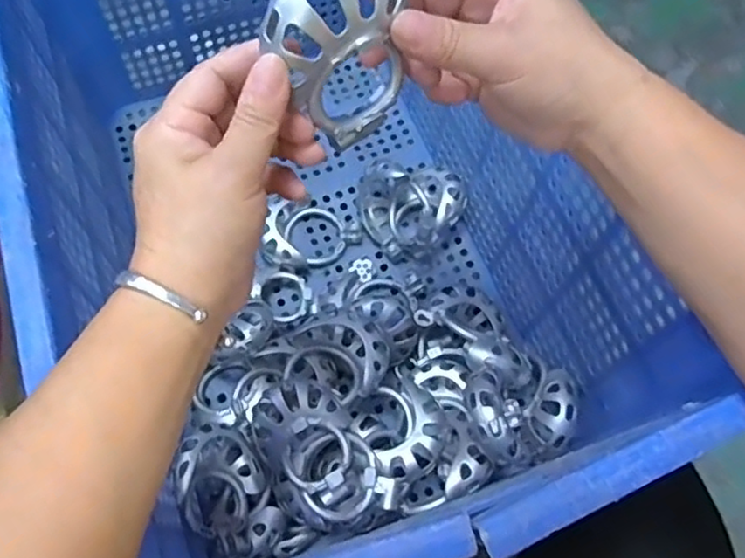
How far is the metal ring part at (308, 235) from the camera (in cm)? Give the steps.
Opposite edges: (263, 235), (363, 235)
True size ≈ 10.0 cm
Size in pixels = 363 - 263 = 100 px
Focal length ≈ 630 px
Depth = focal length · true size / size in pixels = 630 · 10.0 / 100 = 63.0 cm
